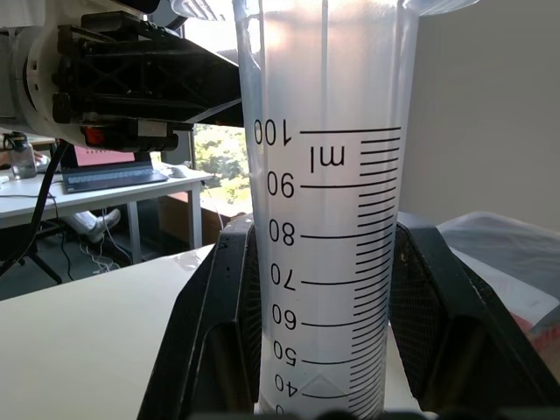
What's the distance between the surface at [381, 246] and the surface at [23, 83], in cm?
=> Approx. 17.5 centimetres
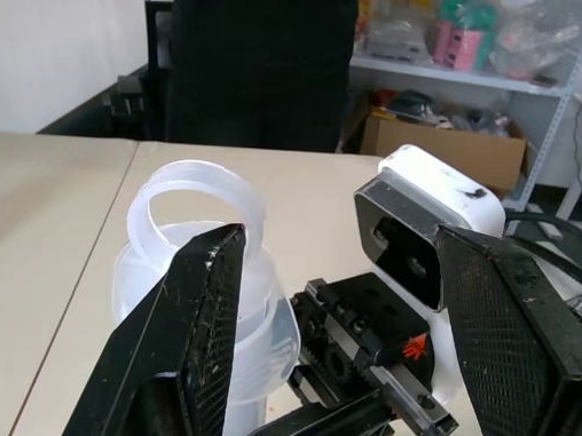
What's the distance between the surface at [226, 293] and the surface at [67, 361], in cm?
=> Approx. 32.3 centimetres
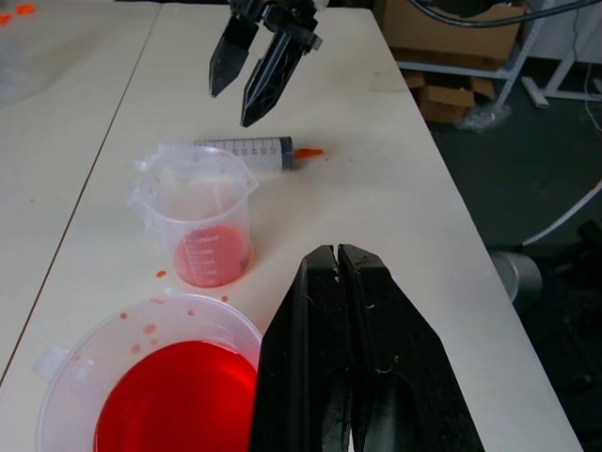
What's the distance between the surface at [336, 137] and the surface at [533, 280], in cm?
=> Approx. 28.0 centimetres
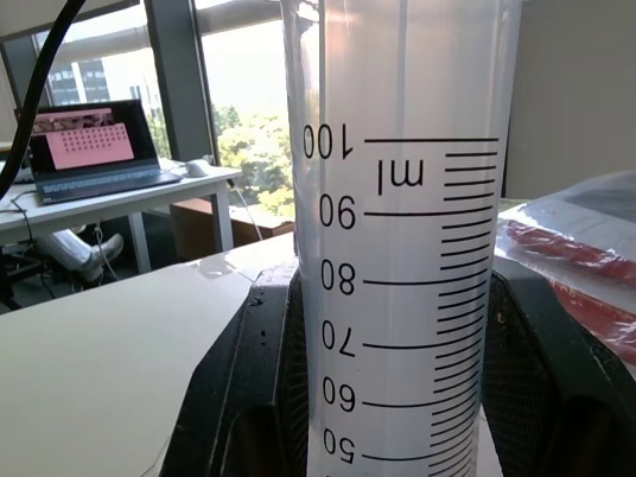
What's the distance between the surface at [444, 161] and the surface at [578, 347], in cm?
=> Approx. 3.1 centimetres
